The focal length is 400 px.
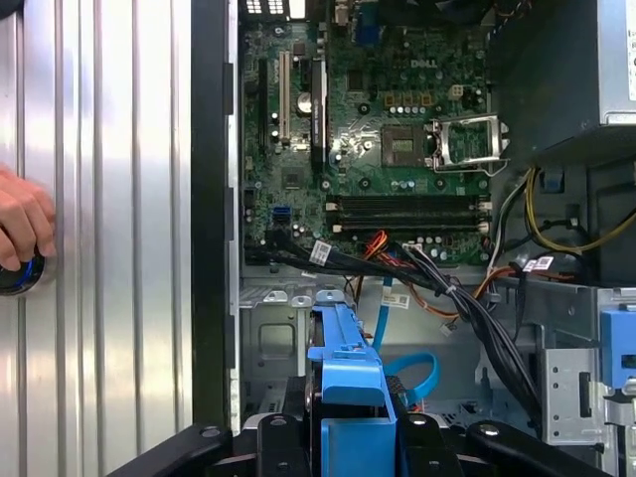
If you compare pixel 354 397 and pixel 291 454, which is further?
pixel 354 397

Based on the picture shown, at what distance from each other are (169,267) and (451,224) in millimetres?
287

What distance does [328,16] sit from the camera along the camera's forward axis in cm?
37.3

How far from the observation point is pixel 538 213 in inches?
15.91

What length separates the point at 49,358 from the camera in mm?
401

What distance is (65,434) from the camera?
40.0cm

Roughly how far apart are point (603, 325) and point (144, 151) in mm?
418

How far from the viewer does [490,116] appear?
0.372 meters

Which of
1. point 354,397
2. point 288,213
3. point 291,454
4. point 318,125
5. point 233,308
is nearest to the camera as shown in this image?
point 291,454

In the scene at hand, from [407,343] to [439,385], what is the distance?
2.15 inches

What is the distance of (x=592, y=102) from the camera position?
260 millimetres

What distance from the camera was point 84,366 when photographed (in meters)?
0.402

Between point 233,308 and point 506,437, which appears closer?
point 506,437

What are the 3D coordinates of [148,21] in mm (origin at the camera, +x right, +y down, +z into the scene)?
(-175, -232, 409)

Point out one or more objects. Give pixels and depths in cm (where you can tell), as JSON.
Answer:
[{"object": "board", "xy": [397, 128], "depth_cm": 39.3}, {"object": "cables", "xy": [482, 322]}]

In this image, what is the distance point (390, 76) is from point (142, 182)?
27.5 cm

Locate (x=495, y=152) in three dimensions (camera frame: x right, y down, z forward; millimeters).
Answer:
(170, -85, 370)

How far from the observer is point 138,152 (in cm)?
40.6
